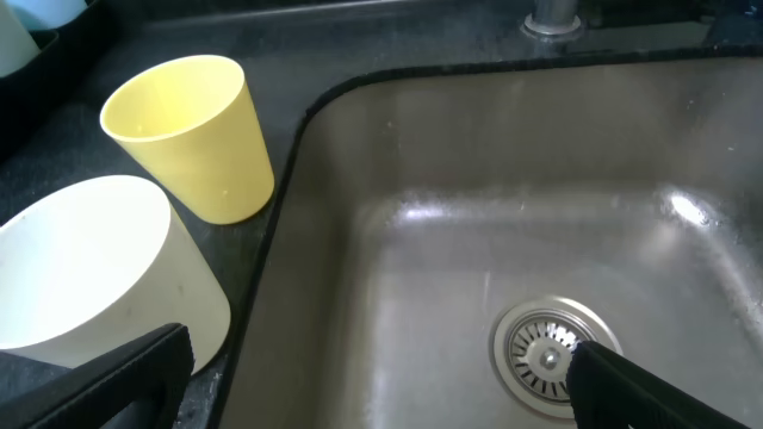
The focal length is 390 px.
Turn this picture through a half turn: is the drain at (545,347) then on the right or left of it?
Answer: left
Splitting the image with a vertical line between the white cup at (103,274) and the drain at (545,347), is the white cup at (103,274) in the right or left part?
Answer: left
With y pointing up, when moving the mouse from the drain at (545,347) to the white cup at (103,274), is the vertical offset negative or positive?
Answer: positive
Switching sharp focus from the yellow cup at (196,135) to the drain at (545,347), should the focus distance move nearer or farther?
Answer: farther
Which direction, right or left, would a camera pan that heads toward the white cup at (103,274)?
Answer: left
Would the right arm have the shorter reach to the yellow cup at (196,135), if arms stood at the photo's left and right edges?
Answer: no
